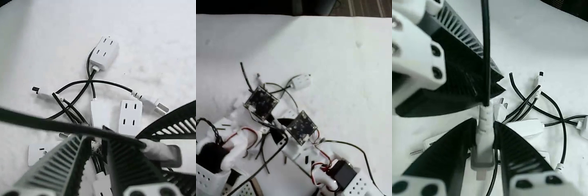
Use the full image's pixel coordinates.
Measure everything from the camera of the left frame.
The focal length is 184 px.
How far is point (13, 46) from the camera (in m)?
0.350
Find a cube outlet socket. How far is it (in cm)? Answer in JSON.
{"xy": [103, 53], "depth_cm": 28.3}
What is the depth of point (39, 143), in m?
0.247
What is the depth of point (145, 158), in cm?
9.7
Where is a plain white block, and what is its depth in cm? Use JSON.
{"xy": [101, 112], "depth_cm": 25.7}
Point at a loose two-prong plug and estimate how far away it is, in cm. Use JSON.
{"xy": [157, 106], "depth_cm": 25.5}
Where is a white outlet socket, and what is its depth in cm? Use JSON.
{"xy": [130, 117], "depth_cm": 24.9}
